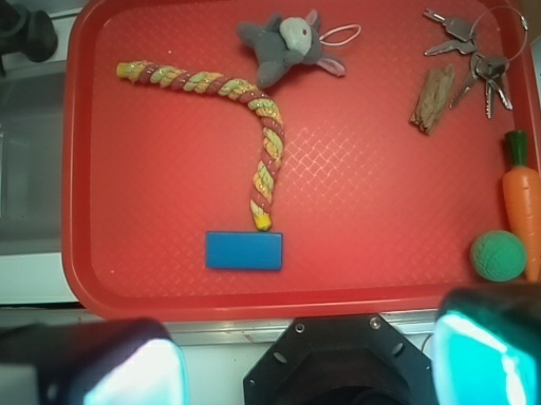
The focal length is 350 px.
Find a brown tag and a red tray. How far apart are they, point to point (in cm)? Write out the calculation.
Brown tag: pixel (433, 99), depth: about 28.9 cm
Red tray: pixel (87, 170), depth: about 29.7 cm
Offset across the image: about 30.5 cm
Depth offset = 29.7 - 28.9 = 0.8 cm
Straight-line distance = sqrt(offset across the image^2 + depth offset^2) = sqrt(30.5^2 + 0.8^2) = 30.5 cm
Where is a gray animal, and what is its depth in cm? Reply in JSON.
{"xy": [284, 47], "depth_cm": 28.6}
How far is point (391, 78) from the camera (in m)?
0.300
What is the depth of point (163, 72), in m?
0.298
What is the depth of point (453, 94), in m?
0.298
